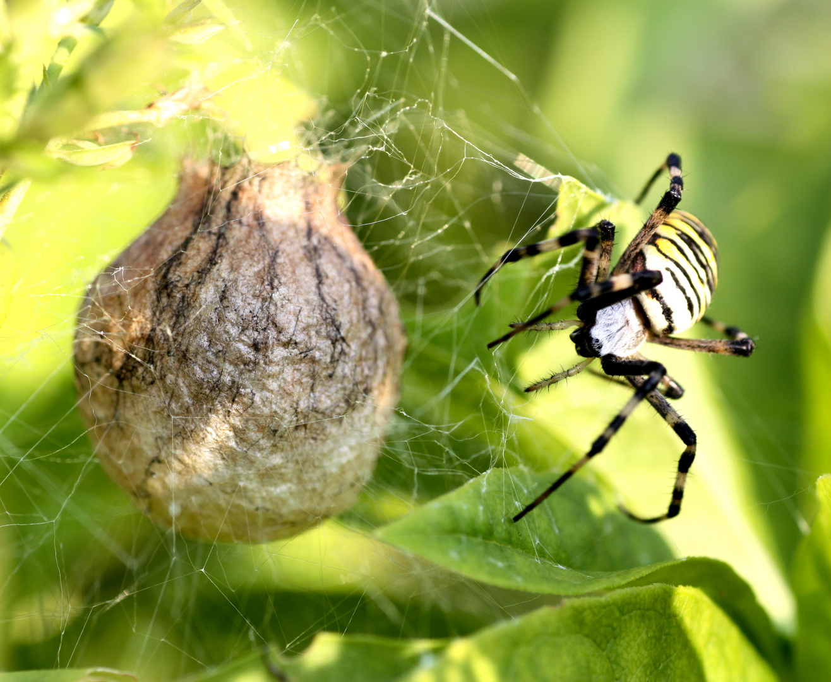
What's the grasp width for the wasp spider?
0.9 inches.
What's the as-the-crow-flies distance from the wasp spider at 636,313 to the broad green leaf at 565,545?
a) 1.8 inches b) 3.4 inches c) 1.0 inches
c
